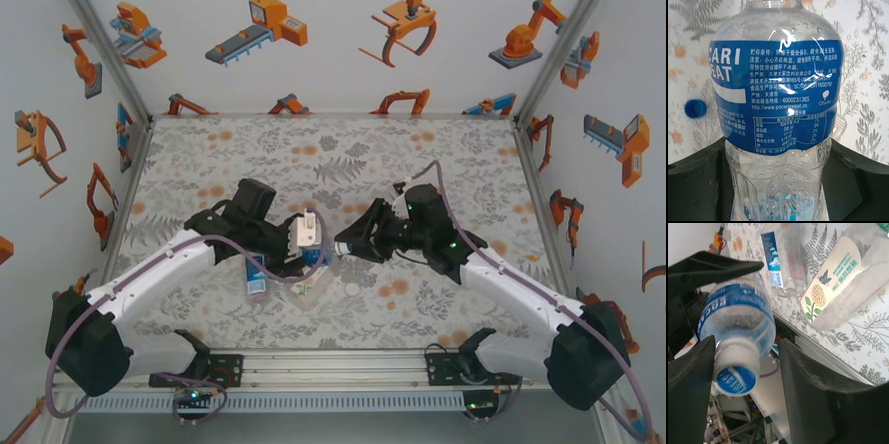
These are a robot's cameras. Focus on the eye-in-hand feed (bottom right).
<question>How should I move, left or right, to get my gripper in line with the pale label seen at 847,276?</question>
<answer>right</answer>
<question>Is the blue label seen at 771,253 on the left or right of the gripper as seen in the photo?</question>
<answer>right</answer>
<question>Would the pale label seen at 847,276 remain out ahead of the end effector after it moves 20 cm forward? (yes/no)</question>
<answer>no</answer>
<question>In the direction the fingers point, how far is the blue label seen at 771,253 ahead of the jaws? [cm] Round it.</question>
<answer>22</answer>
